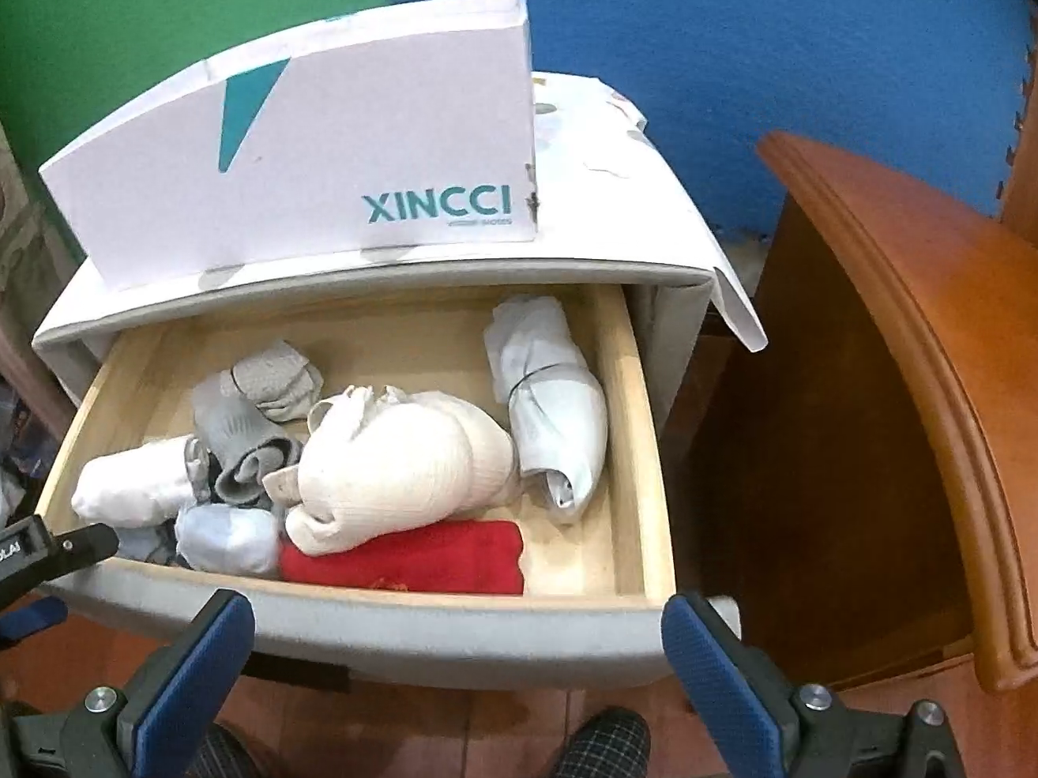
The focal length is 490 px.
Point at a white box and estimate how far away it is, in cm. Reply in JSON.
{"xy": [378, 128], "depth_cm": 18.0}
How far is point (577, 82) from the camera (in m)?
0.379
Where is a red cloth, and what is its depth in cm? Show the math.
Position in the image: (470, 556)
Opposite edges: (280, 557), (518, 557)
Apparent size = 518 - 280 = 238 px
Physical size ~ 13.2 cm
Distance = focal length * physical size / apparent size = 490 * 13.2 / 238 = 27.2 cm
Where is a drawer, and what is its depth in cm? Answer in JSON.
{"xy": [413, 338], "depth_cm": 40.0}
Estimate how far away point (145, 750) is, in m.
0.056
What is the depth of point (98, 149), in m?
0.176
